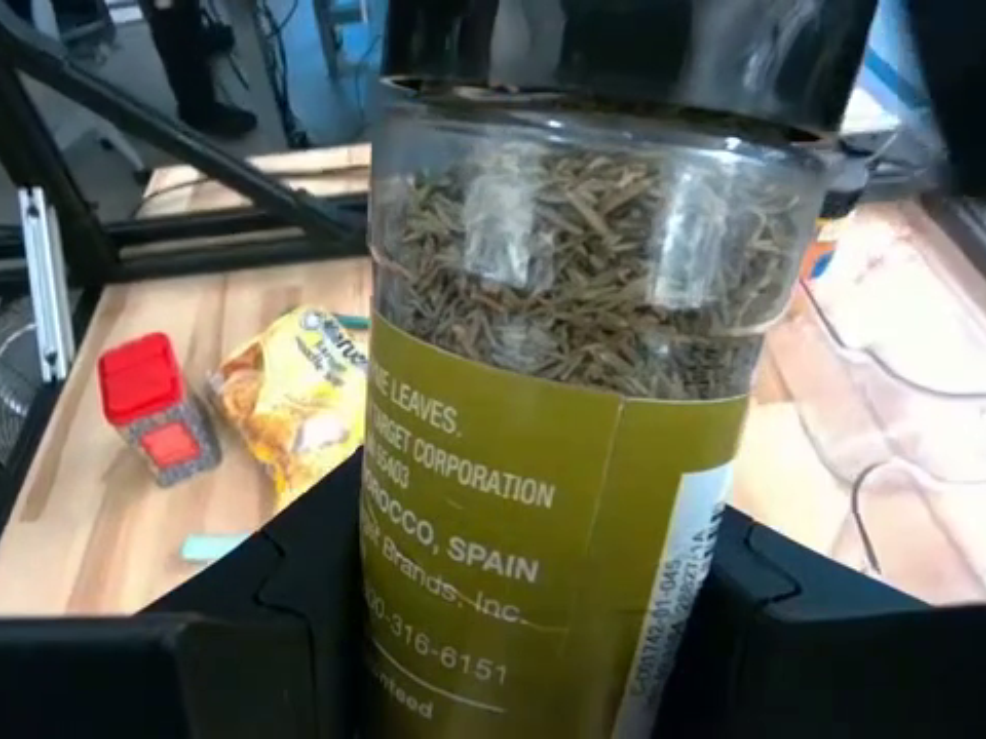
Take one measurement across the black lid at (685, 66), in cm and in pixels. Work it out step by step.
Physical size ≈ 4.1 cm
Edges: (383, 66), (857, 66)
Size in pixels = 857 - 383 = 474 px
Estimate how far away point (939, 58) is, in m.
0.071
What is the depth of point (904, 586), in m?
0.363
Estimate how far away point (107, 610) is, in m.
0.400
